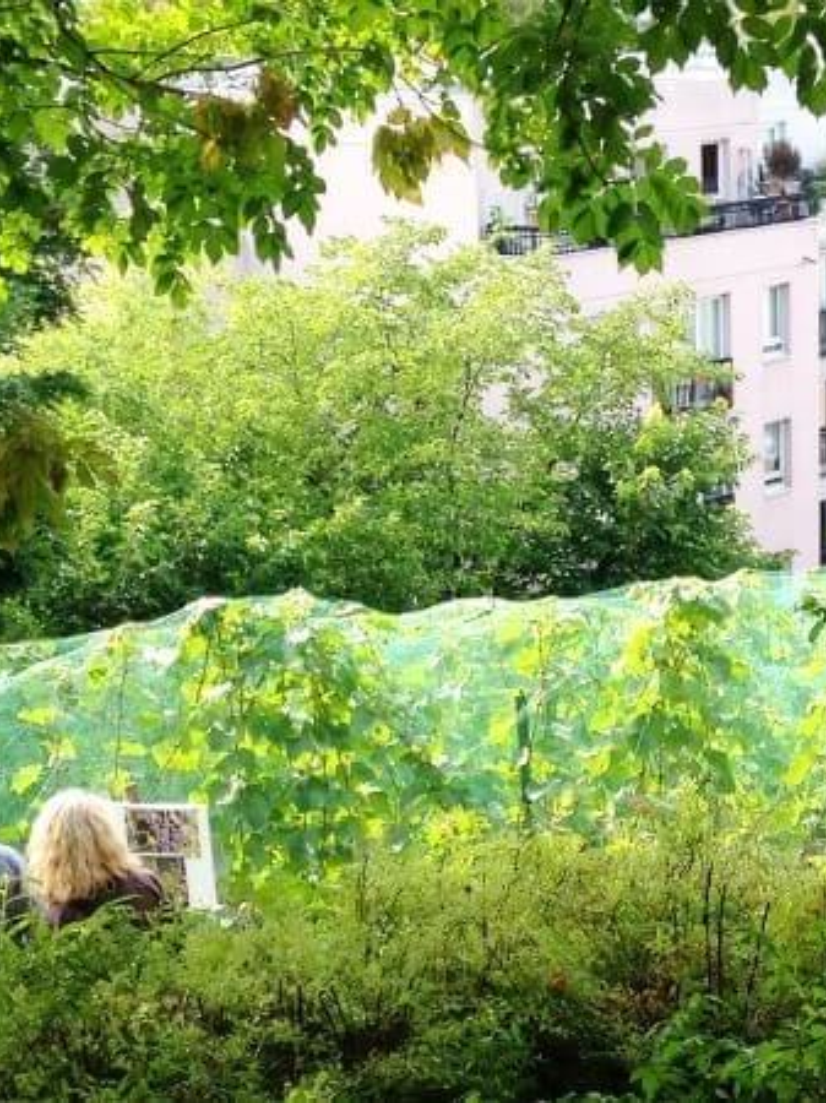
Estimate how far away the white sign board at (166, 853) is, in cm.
492.2
